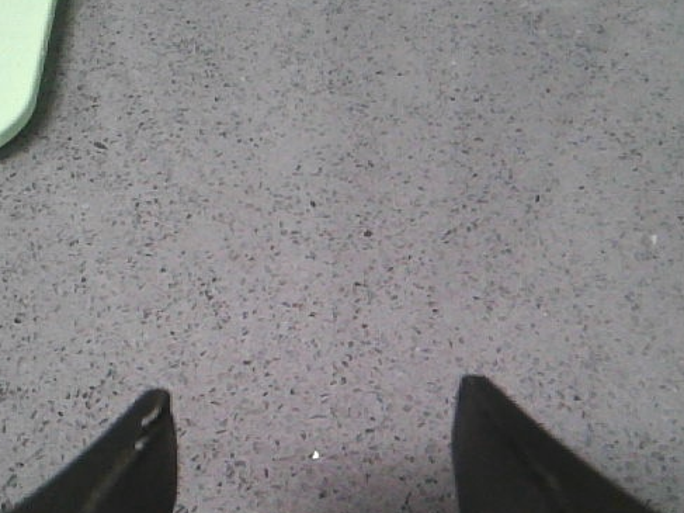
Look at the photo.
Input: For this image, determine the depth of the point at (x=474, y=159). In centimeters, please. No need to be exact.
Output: 31 cm
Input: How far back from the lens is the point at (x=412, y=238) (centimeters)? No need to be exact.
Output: 28 cm
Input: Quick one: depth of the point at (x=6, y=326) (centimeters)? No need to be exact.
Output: 25 cm
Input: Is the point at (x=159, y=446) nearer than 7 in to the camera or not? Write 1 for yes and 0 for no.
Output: 1
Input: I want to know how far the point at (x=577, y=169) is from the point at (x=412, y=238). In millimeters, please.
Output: 82 mm
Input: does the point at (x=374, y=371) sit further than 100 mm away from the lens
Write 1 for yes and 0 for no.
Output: 1
